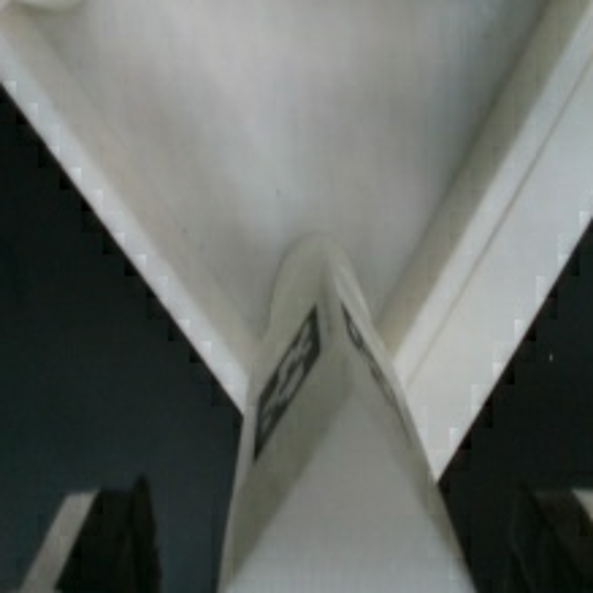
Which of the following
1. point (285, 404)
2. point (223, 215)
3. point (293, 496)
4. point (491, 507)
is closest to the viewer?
point (293, 496)

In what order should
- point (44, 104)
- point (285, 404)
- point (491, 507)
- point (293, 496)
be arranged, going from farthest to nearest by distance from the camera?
1. point (491, 507)
2. point (44, 104)
3. point (285, 404)
4. point (293, 496)

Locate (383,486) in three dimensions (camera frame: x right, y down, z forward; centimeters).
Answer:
(1.3, 1.6, 6.5)

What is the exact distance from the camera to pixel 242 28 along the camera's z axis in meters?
0.14

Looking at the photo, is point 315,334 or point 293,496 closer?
point 293,496

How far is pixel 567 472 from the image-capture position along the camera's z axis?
0.17 m

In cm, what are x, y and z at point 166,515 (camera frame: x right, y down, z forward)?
(-5.2, 4.9, 17.3)

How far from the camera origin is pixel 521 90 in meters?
0.13

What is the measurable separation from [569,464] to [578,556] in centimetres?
12.1

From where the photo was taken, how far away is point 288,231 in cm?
15.4

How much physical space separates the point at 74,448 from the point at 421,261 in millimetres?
137

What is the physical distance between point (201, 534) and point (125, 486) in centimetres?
3.2

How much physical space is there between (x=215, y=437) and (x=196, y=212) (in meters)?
0.05

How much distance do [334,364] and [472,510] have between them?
0.408 feet

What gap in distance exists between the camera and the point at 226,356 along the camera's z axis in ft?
0.44

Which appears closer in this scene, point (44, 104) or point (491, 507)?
point (44, 104)

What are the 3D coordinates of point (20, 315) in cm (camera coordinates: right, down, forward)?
(-10.2, 0.4, 16.0)

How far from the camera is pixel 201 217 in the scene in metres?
0.15

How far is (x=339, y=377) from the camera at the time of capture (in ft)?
0.23

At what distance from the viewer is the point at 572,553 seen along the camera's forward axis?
0.07 m

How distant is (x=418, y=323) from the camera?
0.437 feet

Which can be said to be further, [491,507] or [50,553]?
[491,507]

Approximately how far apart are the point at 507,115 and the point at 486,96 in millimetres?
14
